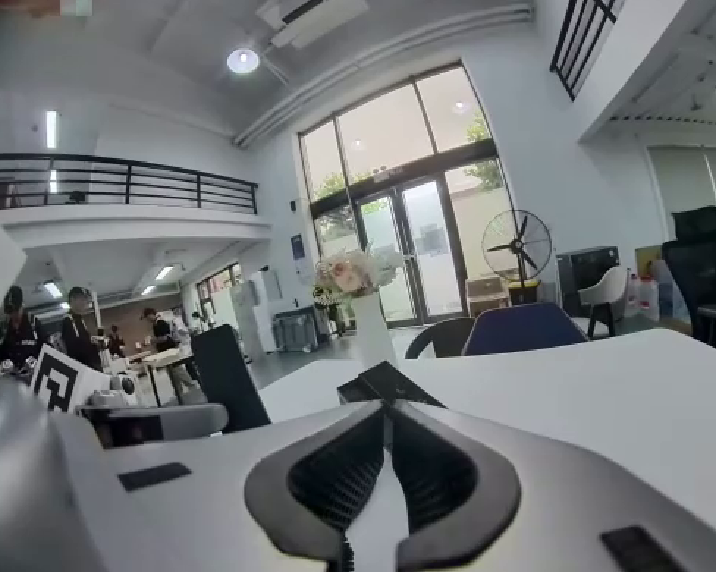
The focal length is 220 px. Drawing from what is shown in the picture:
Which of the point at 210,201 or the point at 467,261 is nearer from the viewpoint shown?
the point at 467,261

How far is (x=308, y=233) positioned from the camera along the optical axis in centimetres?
434.7

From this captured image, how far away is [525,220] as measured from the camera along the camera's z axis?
188.1cm

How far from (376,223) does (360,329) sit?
11.786 ft

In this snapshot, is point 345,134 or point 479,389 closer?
point 479,389

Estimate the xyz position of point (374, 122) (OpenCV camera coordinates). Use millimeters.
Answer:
(236, -3102, 3691)

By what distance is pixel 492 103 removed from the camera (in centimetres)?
241.1

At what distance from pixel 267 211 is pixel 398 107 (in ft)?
11.191

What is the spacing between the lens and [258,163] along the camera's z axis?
15.761ft

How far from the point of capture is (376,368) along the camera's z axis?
409 millimetres

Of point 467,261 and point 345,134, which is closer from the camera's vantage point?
point 467,261

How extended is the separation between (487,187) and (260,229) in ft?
14.769

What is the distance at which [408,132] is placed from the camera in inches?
133.60

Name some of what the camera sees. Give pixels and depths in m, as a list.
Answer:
- standing fan (514, 242): 1.951 m

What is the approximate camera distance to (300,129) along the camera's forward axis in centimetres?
439.1

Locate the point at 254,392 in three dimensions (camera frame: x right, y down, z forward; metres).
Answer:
(-0.100, 0.099, 0.192)

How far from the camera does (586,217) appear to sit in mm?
1994

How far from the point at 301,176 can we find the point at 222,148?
2.073 m
